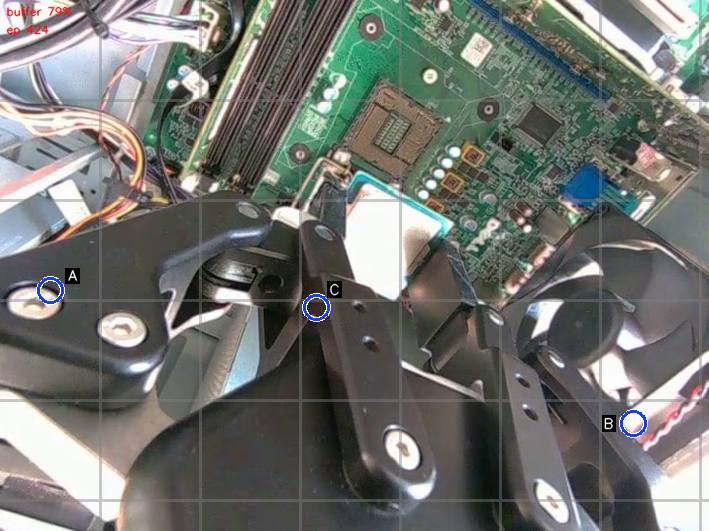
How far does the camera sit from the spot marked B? Maybe 15 cm.
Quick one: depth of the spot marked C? Close to 9 cm.
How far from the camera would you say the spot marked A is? I'd estimate 6 cm.
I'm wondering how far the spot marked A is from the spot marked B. Estimated: 17 cm.
